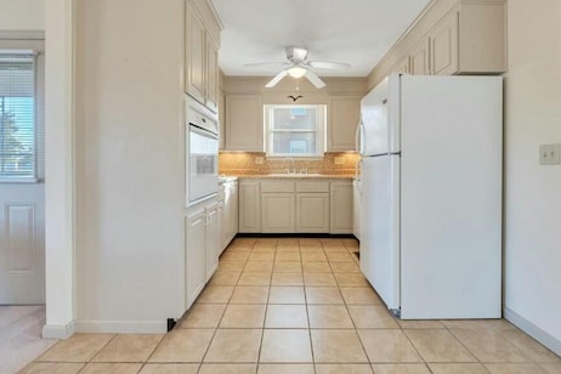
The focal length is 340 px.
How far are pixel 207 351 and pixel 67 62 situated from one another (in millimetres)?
1945

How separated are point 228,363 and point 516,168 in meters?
2.19

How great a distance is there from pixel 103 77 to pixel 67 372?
5.54 feet

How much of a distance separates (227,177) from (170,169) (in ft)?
6.93

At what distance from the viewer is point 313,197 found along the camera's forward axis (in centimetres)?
495

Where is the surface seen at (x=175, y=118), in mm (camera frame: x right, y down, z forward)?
(-673, -446, 2155)

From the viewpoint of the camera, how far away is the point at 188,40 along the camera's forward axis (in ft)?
7.38

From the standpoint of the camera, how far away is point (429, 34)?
9.11 ft

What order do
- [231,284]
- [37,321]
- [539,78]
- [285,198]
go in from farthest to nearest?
1. [285,198]
2. [231,284]
3. [37,321]
4. [539,78]

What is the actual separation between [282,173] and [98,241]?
361 cm

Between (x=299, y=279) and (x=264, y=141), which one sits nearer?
(x=299, y=279)

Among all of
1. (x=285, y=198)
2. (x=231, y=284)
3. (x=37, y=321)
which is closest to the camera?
(x=37, y=321)

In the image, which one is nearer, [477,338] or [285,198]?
[477,338]

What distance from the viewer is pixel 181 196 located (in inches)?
87.3

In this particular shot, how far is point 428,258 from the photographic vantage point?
2338mm

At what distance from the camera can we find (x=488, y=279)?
92.4 inches

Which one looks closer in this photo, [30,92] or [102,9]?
[102,9]

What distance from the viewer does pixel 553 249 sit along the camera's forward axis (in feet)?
6.39

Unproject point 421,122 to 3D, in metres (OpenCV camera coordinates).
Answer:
(0.99, -0.46, 2.29)

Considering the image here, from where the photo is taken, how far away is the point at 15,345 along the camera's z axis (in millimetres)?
2106

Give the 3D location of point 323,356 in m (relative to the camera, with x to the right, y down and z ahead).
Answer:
(0.25, 0.95, 1.94)

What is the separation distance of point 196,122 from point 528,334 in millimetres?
2642

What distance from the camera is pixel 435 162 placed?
2302mm
